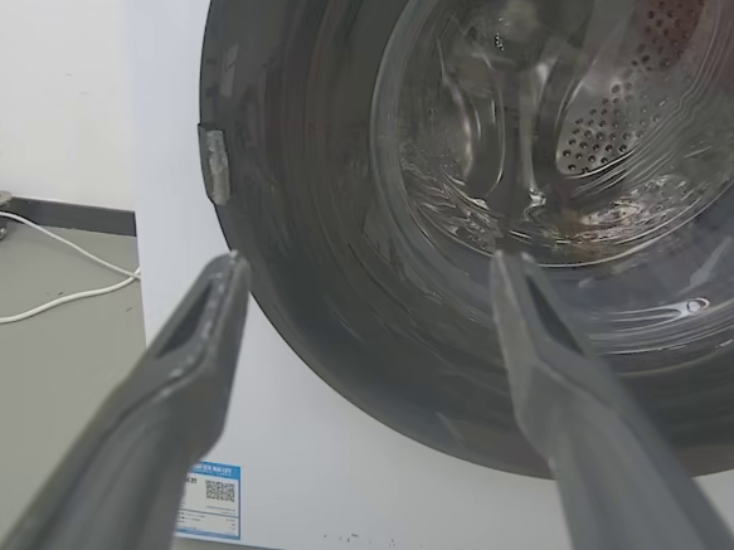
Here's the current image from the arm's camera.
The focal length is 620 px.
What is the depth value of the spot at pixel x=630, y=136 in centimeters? roughly 42.0 cm
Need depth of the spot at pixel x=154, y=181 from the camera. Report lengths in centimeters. roughly 40.6 cm
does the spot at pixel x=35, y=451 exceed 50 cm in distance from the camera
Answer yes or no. yes
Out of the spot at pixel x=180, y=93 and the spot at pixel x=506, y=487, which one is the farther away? the spot at pixel x=506, y=487
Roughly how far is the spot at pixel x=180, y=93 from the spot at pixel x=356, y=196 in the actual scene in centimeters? roughly 12.4 cm
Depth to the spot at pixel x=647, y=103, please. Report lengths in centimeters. roughly 40.5 cm
